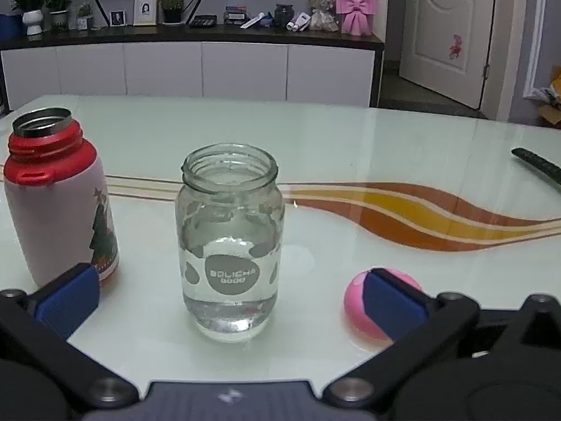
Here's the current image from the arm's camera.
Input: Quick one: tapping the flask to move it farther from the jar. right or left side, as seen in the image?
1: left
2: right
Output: 2
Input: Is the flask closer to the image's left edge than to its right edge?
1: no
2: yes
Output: 2
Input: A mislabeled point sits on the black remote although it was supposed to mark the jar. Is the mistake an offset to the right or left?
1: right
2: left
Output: 1
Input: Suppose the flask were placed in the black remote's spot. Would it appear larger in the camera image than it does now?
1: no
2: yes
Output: 1
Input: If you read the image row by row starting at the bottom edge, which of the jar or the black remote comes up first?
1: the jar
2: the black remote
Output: 1
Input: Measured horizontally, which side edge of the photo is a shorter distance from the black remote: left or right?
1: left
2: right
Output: 2
